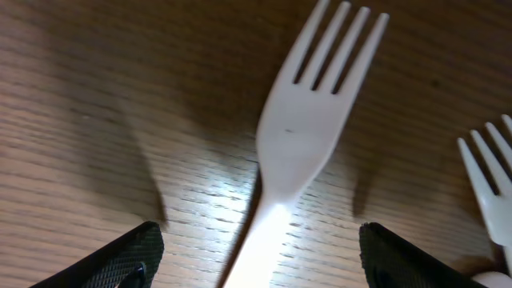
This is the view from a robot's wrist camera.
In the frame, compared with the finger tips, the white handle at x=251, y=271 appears lower.
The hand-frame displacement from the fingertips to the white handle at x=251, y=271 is 0.2 centimeters to the left, 2.6 centimeters down and 0.5 centimeters forward.
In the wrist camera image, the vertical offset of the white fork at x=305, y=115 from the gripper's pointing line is 4.3 centimeters up.
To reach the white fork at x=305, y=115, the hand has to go right.
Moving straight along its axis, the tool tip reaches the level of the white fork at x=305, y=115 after 1.0 centimeters.
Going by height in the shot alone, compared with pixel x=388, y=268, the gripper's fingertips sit higher.
